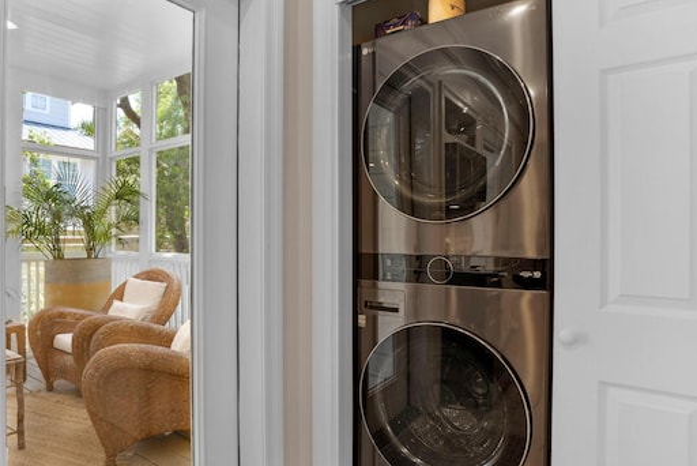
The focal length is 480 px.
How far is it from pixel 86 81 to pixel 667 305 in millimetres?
1607

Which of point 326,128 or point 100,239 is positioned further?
point 326,128

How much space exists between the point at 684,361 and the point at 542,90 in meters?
0.76

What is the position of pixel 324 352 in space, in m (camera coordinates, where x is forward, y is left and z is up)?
(1.68, 0.09, -0.42)

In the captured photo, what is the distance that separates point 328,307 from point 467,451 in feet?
2.07

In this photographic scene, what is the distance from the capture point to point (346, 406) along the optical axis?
170cm

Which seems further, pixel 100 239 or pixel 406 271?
pixel 406 271

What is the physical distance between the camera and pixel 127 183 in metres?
1.38

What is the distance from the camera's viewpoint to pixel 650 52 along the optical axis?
47.1 inches

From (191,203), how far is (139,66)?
1.44 feet

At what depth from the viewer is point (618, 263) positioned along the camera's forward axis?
1246 mm

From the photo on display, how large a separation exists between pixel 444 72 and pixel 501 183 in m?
0.40

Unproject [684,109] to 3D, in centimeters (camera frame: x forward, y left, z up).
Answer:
(116, -78, 29)

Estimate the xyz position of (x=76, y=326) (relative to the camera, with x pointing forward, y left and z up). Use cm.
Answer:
(128, 75, -26)

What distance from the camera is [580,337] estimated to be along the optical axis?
4.22ft

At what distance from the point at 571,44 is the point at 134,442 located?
1.66 metres

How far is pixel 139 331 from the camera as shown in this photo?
1.43 meters

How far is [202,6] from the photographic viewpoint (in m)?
1.52

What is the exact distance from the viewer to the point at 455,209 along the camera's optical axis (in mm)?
1496

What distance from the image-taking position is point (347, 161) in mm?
1704
